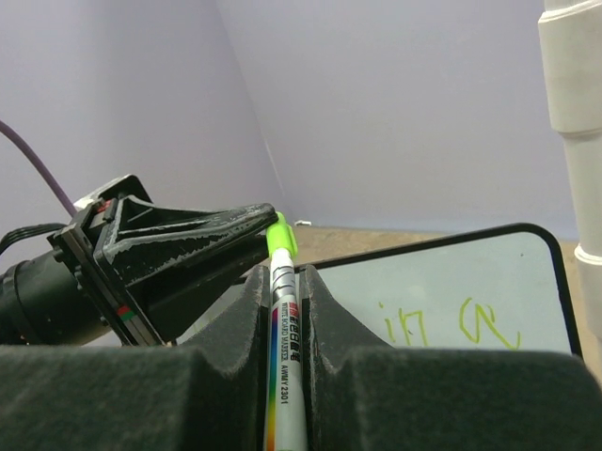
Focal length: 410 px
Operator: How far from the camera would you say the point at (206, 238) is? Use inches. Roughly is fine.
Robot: 8 in
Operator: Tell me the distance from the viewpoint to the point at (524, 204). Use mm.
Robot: 640 mm
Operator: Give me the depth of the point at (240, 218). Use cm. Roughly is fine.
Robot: 20 cm
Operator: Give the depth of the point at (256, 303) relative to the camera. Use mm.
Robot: 109 mm
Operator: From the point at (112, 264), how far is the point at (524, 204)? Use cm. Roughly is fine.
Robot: 63 cm
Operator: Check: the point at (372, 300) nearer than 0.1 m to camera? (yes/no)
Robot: No
